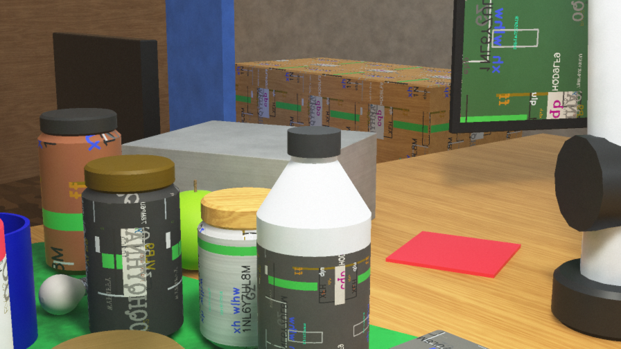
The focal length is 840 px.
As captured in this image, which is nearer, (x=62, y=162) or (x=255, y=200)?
(x=255, y=200)

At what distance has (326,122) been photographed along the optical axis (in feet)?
6.59

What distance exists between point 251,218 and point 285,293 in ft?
0.28

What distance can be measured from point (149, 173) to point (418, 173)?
61.4 cm

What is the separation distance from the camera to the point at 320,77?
2005 mm

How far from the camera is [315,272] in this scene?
1.482 ft

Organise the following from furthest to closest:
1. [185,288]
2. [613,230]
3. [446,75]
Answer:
1. [446,75]
2. [185,288]
3. [613,230]

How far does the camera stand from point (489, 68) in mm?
897

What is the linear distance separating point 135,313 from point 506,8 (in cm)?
53.8

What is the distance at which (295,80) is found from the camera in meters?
2.08

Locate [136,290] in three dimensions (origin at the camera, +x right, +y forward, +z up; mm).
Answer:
(-113, 546, -76)

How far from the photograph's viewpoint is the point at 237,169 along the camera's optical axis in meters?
0.75

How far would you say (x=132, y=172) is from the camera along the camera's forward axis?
0.53 metres

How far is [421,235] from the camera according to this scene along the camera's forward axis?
81.0cm

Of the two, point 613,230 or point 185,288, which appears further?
point 185,288

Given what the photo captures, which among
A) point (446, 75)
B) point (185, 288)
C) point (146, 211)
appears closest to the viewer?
point (146, 211)

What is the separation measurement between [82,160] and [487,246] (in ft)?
1.22

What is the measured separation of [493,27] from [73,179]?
468 millimetres

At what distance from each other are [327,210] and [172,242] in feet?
0.49

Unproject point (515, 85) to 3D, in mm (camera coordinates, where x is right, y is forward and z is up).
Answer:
(222, 909, 96)

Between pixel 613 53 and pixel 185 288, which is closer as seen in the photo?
pixel 613 53

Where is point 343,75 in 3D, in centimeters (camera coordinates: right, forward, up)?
(7.6, 195.1, 22.9)

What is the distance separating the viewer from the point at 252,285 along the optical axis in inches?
21.20
